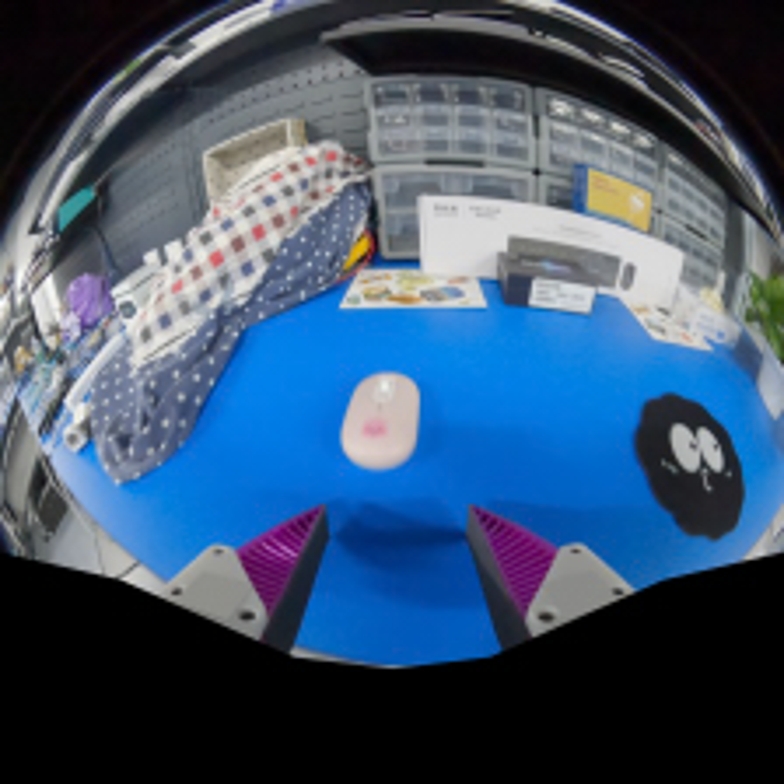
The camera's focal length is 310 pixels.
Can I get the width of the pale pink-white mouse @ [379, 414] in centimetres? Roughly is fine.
6

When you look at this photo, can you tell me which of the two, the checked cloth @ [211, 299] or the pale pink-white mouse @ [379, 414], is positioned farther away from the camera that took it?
checked cloth

